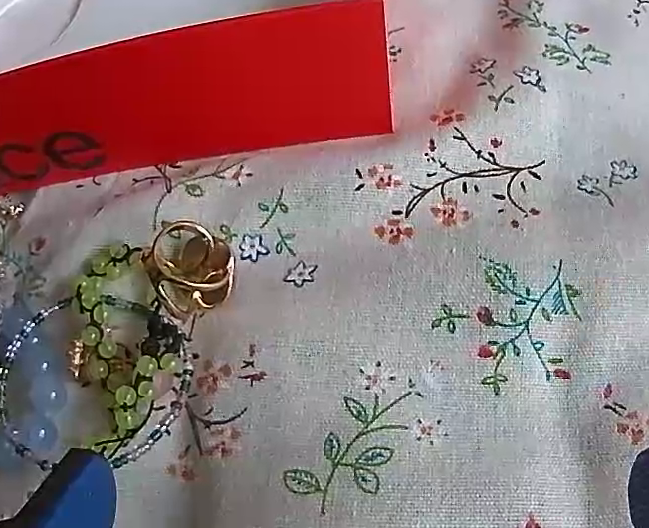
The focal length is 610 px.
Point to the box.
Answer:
[164, 75]

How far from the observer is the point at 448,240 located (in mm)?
182

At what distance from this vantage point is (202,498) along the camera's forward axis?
0.499 ft

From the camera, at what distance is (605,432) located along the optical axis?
151mm

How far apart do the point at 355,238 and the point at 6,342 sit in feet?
0.396

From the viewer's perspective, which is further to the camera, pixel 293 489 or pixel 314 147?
pixel 314 147

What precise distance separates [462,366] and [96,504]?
105 mm

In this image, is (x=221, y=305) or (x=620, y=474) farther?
(x=221, y=305)

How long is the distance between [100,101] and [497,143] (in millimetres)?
126

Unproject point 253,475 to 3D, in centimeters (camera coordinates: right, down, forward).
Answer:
(-1.9, 5.5, 15.4)

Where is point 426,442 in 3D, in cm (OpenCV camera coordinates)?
(2.7, 4.7, 15.6)

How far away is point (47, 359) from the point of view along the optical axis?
17.6 centimetres

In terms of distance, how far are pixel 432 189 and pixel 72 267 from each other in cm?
11.9

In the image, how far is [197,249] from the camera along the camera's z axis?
185mm

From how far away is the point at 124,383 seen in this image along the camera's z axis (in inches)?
6.63

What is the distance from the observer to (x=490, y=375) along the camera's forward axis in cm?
16.5

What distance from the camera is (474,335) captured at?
0.552 feet

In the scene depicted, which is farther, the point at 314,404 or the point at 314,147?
the point at 314,147
